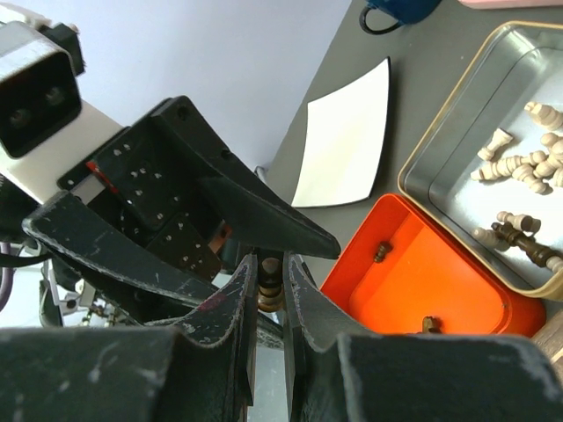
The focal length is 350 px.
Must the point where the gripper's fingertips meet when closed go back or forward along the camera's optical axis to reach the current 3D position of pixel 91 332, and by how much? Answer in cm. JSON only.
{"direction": "back", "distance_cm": 11.5}

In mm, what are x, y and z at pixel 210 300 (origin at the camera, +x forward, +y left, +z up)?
(93, 19, -23)

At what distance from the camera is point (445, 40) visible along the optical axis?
0.436m

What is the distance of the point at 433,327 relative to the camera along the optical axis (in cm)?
35.0

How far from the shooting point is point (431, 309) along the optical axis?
368 millimetres

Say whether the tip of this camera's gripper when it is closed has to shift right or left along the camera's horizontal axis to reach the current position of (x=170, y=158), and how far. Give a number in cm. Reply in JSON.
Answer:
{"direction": "left", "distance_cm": 5.8}

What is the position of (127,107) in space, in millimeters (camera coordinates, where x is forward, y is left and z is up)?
(714, 322, 222)

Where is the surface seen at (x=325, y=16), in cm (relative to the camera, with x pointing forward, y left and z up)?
(71.6, -9.3, 41.4)

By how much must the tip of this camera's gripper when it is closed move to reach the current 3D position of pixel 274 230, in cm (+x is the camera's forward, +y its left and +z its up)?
(4.6, 0.0, 1.1)

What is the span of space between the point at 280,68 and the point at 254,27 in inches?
3.86

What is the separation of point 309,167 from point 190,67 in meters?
0.328

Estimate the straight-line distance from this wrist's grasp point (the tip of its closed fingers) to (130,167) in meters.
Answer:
0.089

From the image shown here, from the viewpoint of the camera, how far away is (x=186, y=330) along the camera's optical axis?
0.233 ft

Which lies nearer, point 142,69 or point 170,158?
point 170,158

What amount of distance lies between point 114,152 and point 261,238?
0.093m

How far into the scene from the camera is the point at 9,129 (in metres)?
0.143

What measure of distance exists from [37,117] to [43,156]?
0.064ft

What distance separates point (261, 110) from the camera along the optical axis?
31.42 inches

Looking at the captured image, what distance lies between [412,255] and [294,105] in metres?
0.521

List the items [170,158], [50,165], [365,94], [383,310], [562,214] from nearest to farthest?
1. [50,165]
2. [170,158]
3. [562,214]
4. [383,310]
5. [365,94]

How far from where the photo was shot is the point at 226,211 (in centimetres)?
20.7

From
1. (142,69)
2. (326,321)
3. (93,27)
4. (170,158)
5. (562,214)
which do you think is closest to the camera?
(326,321)

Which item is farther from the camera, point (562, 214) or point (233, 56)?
point (233, 56)

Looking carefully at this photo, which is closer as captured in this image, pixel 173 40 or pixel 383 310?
pixel 383 310

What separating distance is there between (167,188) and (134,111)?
0.622 meters

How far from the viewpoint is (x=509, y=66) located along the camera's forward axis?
1.127 feet

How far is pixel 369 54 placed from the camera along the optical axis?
0.575 metres
